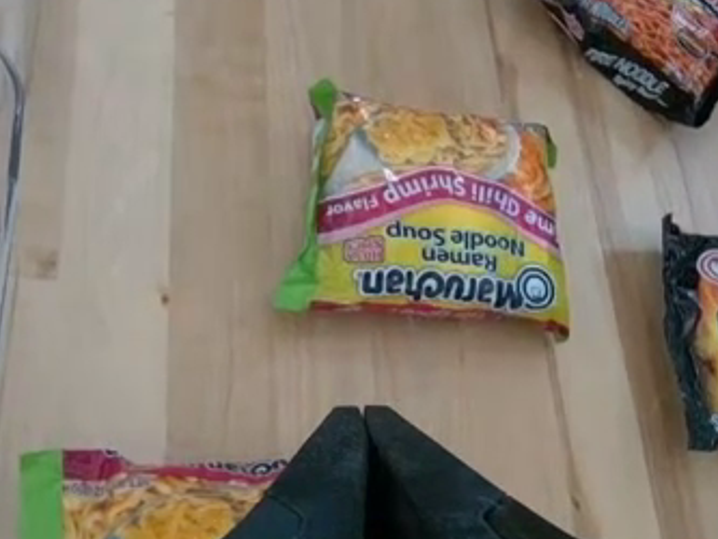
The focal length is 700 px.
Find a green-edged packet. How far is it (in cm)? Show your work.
Pixel: (438, 236)
Edge pixels: (310, 197), (554, 220)
Span in pixels = sqrt((554 - 310)**2 + (220 - 197)**2) = 245 px
Real span ~ 11.9 cm
Depth = focal length * real span / span in pixels = 700 * 11.9 / 245 = 34.0 cm
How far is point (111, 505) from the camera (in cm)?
24.4
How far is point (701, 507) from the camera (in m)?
0.347
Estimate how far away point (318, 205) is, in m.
0.318
